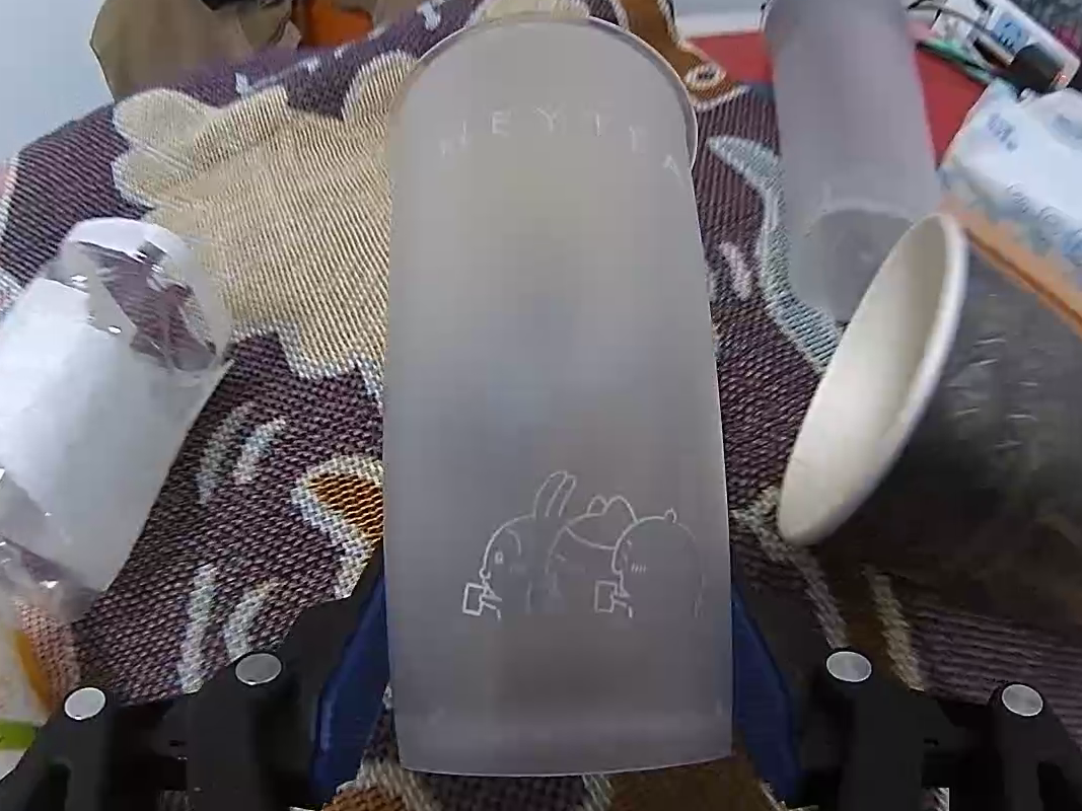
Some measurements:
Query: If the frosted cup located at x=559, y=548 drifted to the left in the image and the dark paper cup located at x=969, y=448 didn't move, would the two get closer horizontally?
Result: no
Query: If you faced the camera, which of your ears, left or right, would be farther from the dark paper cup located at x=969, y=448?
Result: right
